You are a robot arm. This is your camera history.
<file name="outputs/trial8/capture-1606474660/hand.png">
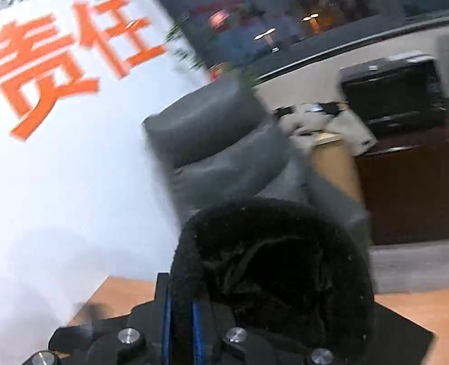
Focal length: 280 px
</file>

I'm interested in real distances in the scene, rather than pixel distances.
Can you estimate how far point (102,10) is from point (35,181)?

approx. 1.035m

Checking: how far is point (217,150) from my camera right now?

approx. 1.171m

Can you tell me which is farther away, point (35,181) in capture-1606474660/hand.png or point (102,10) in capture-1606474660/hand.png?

point (102,10) in capture-1606474660/hand.png

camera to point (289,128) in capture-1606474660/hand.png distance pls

approx. 1.192m

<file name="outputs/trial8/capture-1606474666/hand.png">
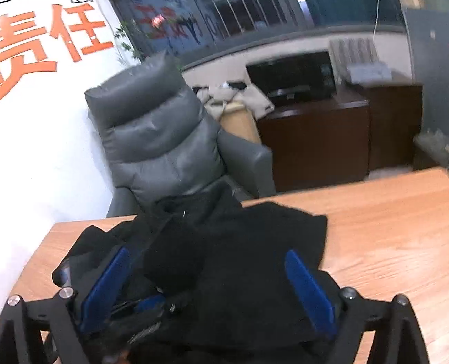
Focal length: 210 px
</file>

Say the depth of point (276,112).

approx. 1.168m

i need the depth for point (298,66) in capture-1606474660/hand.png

approx. 1.562m

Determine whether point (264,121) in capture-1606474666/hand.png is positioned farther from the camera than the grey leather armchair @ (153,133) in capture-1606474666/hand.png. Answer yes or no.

yes

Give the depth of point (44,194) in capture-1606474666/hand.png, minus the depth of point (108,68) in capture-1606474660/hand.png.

-0.493m

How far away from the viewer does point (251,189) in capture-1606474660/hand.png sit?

approx. 1.182m

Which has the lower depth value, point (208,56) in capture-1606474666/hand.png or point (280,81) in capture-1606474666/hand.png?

point (280,81) in capture-1606474666/hand.png

